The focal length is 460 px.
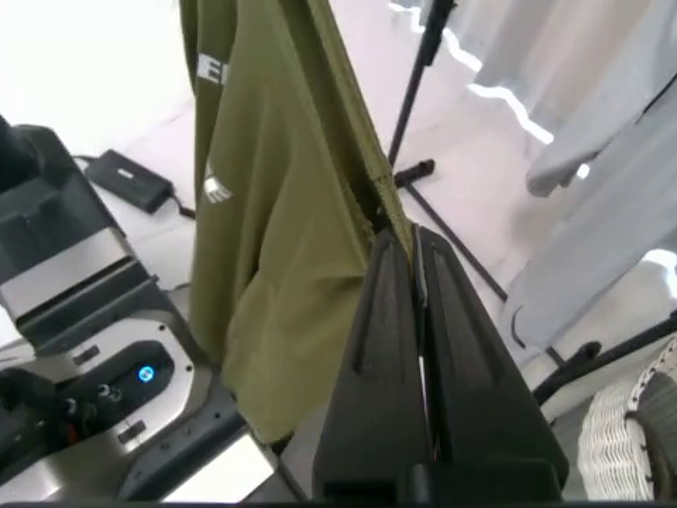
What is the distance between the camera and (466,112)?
1.59 metres

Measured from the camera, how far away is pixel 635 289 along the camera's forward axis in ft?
4.27

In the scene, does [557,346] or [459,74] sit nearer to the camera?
[557,346]

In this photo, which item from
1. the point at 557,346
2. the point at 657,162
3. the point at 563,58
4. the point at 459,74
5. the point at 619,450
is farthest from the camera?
the point at 459,74

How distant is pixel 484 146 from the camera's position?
59.96 inches

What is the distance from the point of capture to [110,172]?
1226mm

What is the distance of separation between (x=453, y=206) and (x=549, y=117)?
1.741 ft

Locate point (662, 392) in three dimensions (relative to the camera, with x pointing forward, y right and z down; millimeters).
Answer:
(862, 651, 280)

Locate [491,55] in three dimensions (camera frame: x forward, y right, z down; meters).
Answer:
(1.562, 0.540, -0.701)

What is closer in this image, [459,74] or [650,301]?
[650,301]

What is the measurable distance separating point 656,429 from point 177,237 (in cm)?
119.1

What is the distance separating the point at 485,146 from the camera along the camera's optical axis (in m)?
1.52

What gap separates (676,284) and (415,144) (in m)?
0.93

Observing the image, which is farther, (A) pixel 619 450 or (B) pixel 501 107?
(B) pixel 501 107

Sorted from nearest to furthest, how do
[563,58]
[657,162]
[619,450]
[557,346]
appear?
[657,162]
[619,450]
[557,346]
[563,58]

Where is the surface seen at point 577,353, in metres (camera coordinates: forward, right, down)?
(1.152, 0.629, 0.261)

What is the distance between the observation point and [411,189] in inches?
54.32

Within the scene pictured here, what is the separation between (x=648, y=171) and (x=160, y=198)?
3.569ft

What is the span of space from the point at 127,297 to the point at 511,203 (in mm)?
1180

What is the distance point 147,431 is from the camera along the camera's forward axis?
19.94 inches

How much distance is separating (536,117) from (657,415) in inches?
42.33

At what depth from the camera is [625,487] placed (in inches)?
25.18

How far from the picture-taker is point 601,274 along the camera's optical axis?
629mm
